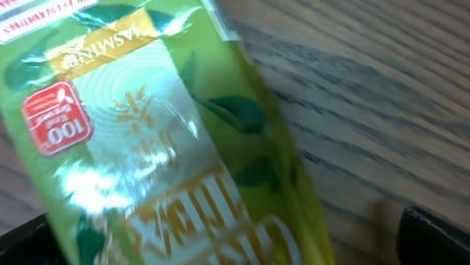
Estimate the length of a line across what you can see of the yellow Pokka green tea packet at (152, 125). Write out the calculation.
Physical size ≈ 5.8 cm
Endpoints: (31, 180), (259, 78)
Apparent size = sqrt((259 - 31)^2 + (180 - 78)^2) = 250 px
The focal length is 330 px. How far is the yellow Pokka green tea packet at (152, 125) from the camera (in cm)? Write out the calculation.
Distance from the camera = focal length * physical size / apparent size = 330 * 5.8 / 250 = 7.7 cm
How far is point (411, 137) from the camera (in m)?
0.11
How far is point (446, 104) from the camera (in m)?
0.11
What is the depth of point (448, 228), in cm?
7.7
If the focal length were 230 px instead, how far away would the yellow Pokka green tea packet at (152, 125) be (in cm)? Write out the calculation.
Distance from the camera = focal length * physical size / apparent size = 230 * 5.8 / 250 = 5.3 cm
